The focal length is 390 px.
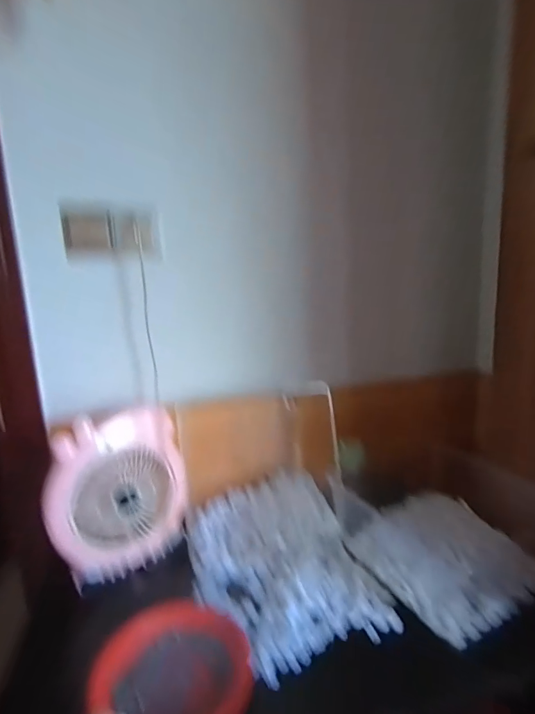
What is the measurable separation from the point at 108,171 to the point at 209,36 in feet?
1.02

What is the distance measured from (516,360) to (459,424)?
461 mm

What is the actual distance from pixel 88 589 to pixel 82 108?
850 millimetres

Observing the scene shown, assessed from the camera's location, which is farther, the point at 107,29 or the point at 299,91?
the point at 299,91

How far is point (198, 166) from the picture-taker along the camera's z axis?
2.599 feet

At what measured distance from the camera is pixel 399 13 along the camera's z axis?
714mm

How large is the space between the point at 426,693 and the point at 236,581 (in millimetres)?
333

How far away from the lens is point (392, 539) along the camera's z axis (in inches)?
28.79

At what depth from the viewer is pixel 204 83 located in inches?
29.42

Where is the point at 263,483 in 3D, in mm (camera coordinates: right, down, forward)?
(-10, 295, 905)

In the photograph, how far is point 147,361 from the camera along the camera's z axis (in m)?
0.81

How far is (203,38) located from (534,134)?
60.0cm

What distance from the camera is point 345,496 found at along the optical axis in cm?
77.0

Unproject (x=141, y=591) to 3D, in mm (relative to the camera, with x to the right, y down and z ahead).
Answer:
(-237, 440, 729)

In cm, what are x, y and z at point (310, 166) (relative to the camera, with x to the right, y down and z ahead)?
(9.4, -41.8, 85.3)

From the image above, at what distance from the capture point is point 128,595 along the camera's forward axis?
0.72 meters

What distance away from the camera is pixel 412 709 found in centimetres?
58.5

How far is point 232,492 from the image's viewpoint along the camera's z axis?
90.6 centimetres

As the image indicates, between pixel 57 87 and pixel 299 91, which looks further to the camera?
pixel 299 91

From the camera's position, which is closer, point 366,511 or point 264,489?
point 366,511

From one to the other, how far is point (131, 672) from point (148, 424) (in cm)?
39.3
